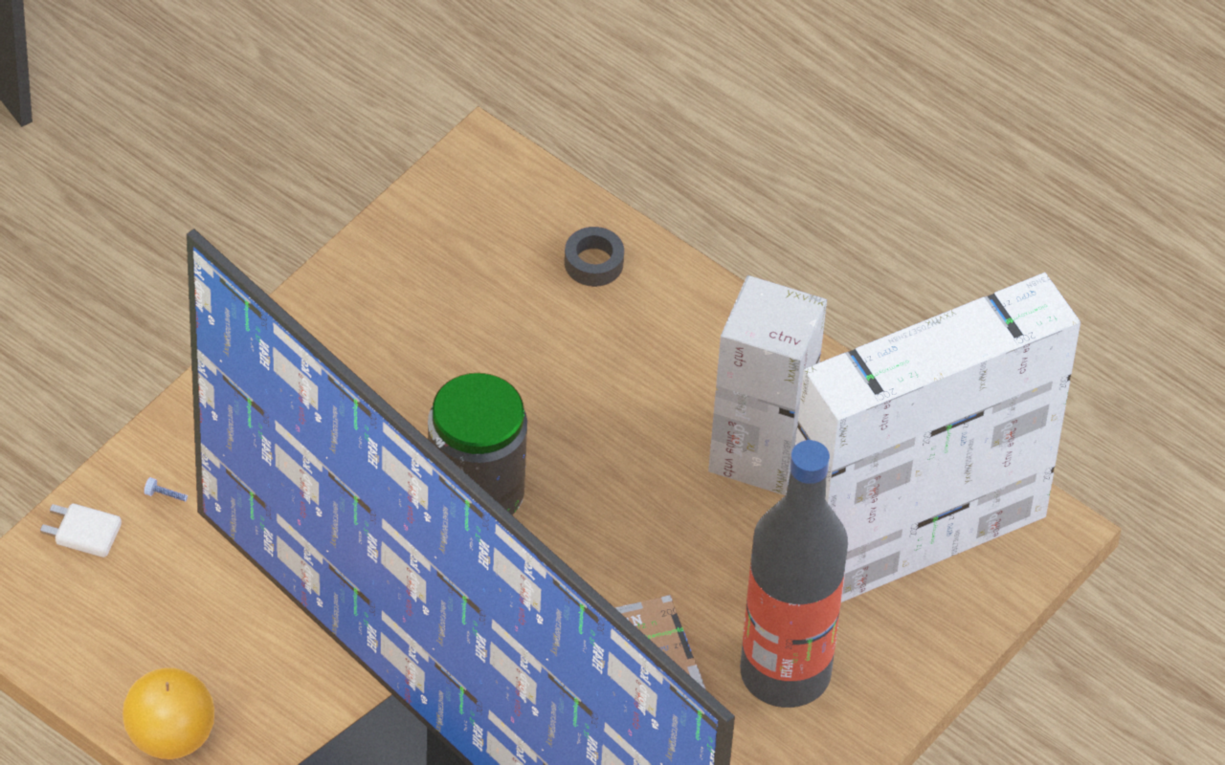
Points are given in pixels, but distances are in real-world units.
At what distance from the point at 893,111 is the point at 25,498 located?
3.539 feet

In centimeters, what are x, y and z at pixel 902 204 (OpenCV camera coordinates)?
(31.7, -19.6, 590.1)

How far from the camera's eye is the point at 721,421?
4.502 meters

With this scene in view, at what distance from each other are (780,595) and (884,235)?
5.303 feet

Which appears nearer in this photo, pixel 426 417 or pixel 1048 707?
pixel 426 417

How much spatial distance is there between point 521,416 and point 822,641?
0.316 meters

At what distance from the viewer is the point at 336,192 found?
5.880m

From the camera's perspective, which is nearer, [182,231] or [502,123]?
[502,123]

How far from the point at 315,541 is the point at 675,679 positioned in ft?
1.520

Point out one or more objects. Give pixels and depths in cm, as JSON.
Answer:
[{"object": "jar", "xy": [483, 433], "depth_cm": 443.1}]

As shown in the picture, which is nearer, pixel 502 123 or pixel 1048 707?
pixel 502 123

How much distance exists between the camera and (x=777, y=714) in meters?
4.420

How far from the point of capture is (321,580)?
13.991 ft

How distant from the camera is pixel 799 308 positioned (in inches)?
174.47

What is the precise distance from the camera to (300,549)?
4261 millimetres

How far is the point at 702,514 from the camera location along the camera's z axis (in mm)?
4538

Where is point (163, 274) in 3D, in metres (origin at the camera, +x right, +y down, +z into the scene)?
(-0.484, -0.116, 5.803)

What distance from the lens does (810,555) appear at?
13.993ft
